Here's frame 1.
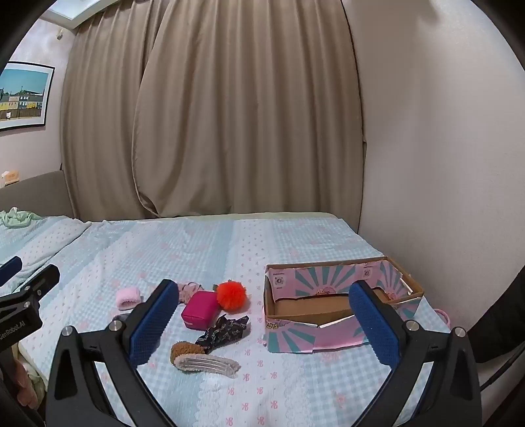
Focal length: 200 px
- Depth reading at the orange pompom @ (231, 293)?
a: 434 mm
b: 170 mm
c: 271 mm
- a
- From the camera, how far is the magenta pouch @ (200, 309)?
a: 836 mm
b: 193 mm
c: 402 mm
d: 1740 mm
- c
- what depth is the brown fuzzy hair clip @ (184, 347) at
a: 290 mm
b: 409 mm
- a
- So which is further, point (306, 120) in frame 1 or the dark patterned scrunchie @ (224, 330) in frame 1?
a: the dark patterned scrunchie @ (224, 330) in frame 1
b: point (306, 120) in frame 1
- b
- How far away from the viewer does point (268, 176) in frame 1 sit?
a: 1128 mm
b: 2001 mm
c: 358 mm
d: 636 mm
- a
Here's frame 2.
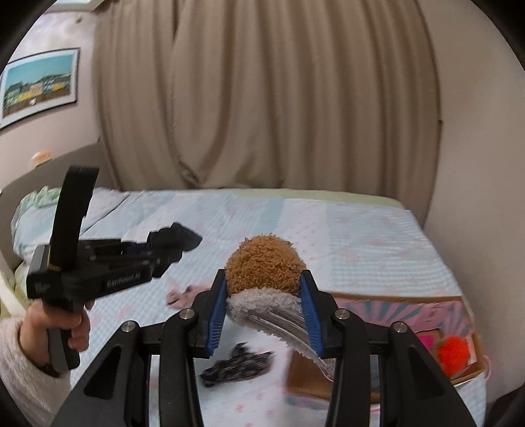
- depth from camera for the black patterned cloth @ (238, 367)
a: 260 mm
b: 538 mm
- a
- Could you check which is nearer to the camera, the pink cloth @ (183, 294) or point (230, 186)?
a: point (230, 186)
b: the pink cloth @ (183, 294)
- b
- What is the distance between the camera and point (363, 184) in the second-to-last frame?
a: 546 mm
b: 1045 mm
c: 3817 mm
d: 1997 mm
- b
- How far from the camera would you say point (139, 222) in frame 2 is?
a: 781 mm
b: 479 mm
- a
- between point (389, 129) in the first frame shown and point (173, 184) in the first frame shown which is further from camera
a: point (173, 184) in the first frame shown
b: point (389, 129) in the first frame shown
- a
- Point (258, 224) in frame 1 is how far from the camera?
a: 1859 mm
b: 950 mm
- b
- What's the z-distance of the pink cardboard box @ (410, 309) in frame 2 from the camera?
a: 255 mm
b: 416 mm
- a
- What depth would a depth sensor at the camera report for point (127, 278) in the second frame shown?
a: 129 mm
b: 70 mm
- a
